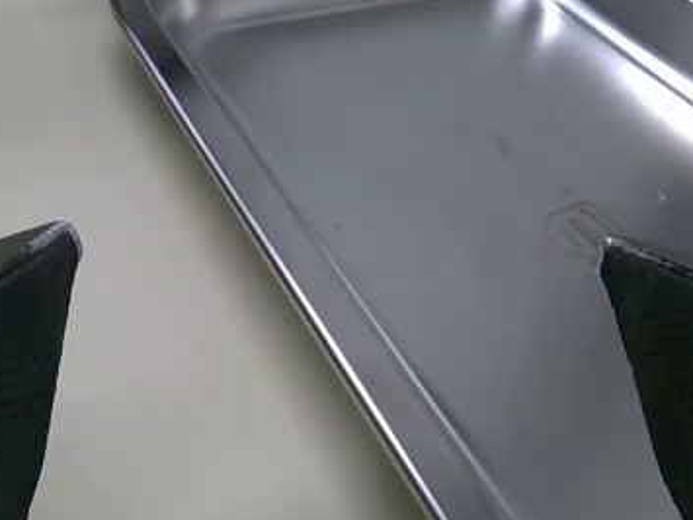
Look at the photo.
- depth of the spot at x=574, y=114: 26.4 cm
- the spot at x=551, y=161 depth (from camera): 24.4 cm
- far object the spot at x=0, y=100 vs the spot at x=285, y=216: the spot at x=0, y=100
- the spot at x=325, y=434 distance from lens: 16.2 cm
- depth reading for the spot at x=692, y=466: 8.6 cm
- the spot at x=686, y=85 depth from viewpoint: 28.0 cm
